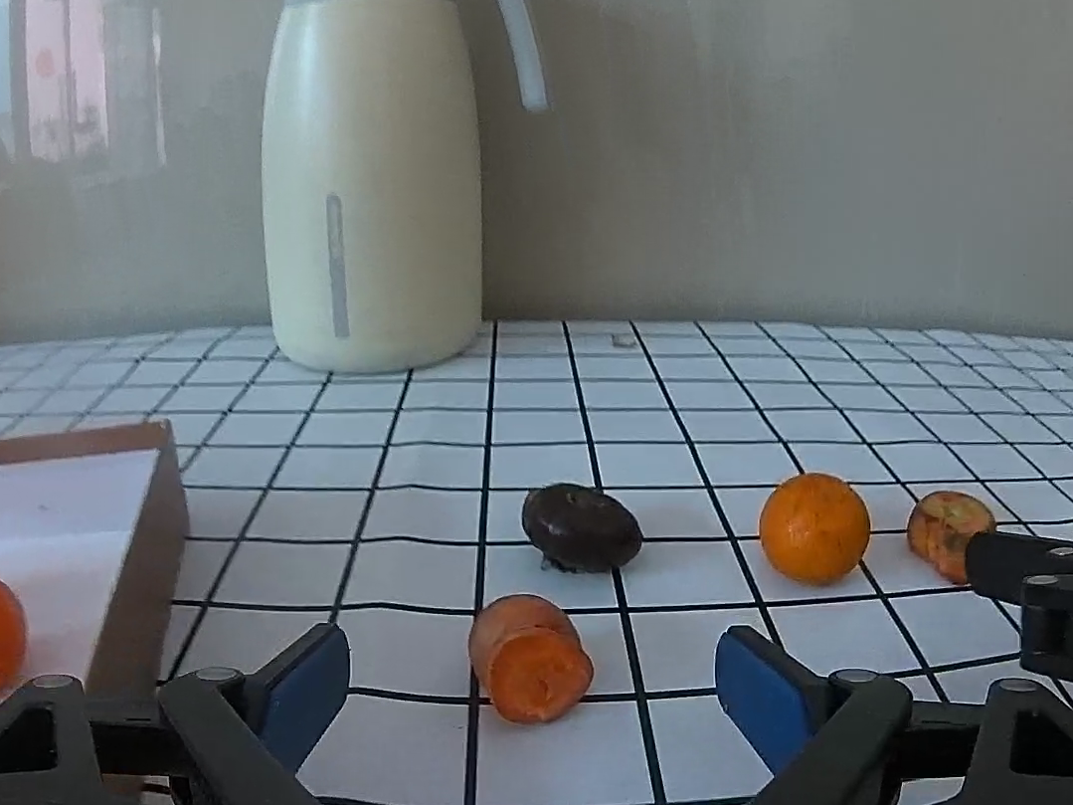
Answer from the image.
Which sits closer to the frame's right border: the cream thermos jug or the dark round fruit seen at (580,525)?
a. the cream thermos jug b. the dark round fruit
b. the dark round fruit
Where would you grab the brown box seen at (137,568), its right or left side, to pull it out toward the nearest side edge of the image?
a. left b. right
a. left
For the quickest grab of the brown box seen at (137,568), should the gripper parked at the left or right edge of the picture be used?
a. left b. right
a. left
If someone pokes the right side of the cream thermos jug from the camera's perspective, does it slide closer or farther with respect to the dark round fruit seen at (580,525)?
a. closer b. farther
b. farther
